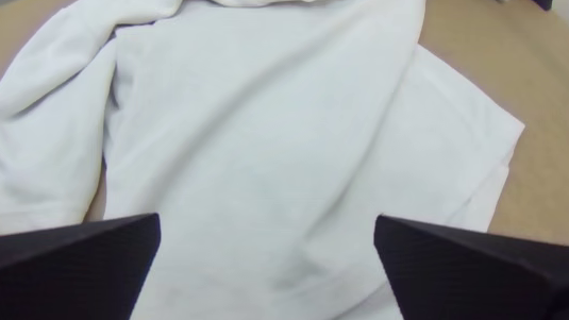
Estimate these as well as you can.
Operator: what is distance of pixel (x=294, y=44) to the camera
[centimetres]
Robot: 34.0 centimetres
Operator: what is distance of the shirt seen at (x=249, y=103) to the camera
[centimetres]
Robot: 29.7 centimetres
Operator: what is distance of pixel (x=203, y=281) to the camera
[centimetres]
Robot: 23.1 centimetres
